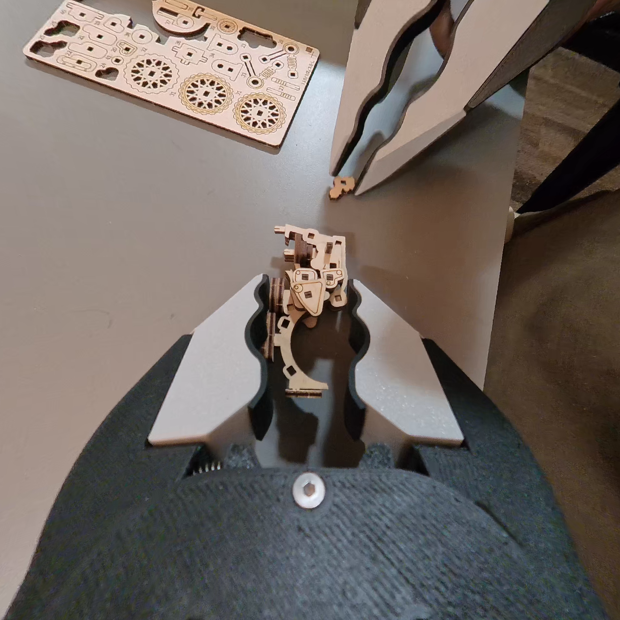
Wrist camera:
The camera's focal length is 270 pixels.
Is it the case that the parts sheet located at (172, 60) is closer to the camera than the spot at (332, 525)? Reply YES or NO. NO
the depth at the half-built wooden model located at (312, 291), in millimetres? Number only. 127
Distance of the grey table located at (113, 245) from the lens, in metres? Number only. 0.150
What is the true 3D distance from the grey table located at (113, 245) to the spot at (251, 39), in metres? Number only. 0.177
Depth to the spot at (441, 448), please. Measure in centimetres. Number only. 6.1
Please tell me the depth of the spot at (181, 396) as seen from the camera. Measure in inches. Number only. 2.9
